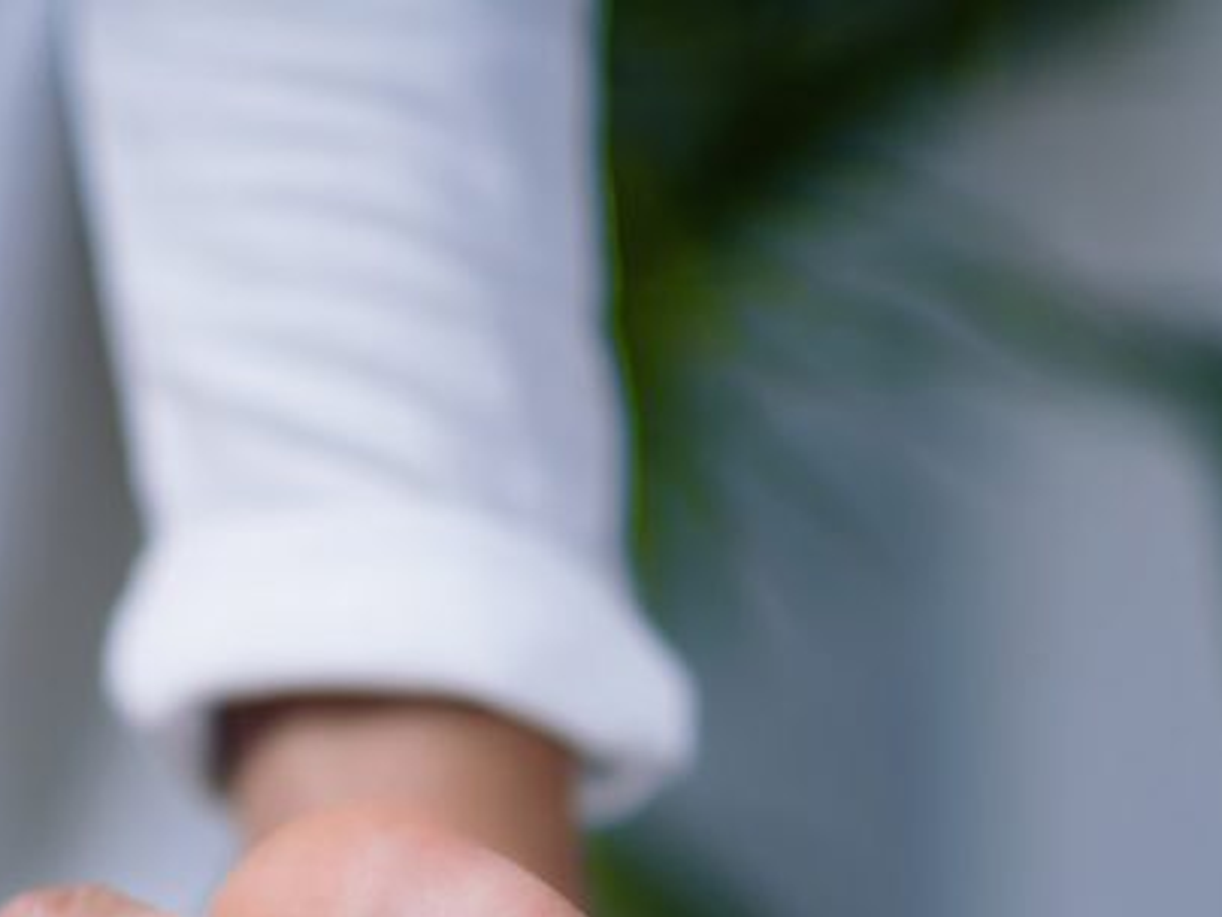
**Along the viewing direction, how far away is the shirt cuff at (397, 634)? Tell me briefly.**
It's roughly 32.4 in from the lens.

